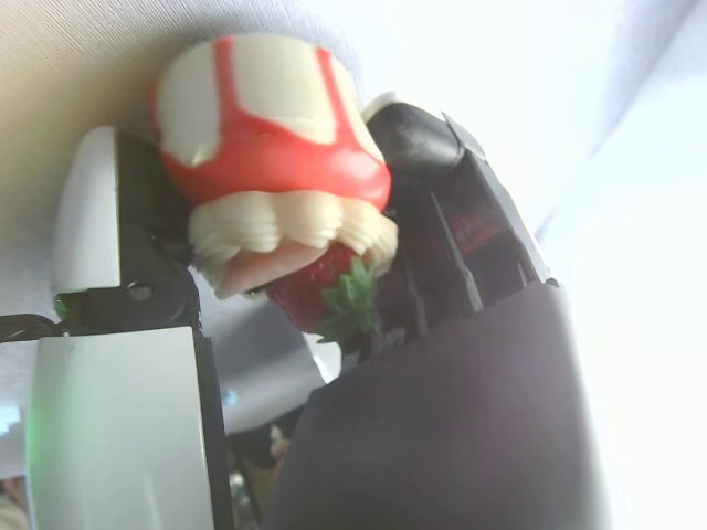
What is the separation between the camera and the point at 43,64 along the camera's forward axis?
0.075 meters

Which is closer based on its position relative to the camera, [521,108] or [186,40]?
[186,40]

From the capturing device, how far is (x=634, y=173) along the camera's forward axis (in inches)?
10.25

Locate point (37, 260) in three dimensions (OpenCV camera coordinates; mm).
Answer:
(-116, -7, 121)

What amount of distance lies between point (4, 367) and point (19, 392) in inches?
1.58

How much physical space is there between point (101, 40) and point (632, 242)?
34.7 cm

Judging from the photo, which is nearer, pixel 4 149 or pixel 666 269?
pixel 4 149

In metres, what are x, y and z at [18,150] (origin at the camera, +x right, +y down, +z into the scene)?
(-0.090, -0.033, 0.088)

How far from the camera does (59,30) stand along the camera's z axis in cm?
7.2

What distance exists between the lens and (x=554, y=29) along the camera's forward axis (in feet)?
0.477

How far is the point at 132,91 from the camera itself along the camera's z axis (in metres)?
0.090

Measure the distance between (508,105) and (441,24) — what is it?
7.1 cm

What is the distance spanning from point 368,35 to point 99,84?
72 mm

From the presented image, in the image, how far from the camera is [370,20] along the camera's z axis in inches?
4.11

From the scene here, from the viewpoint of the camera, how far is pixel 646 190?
25.8cm

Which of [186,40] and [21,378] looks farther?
[21,378]

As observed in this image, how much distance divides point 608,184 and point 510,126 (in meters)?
0.149

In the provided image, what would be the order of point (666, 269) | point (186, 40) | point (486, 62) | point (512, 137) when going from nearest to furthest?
1. point (186, 40)
2. point (486, 62)
3. point (512, 137)
4. point (666, 269)

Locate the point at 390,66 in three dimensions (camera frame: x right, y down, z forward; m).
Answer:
(0.004, -0.072, 0.122)

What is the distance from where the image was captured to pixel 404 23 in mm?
111

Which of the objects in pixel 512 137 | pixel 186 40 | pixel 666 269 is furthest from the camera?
pixel 666 269

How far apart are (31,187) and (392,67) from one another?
0.113 meters

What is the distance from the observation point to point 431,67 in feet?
0.429
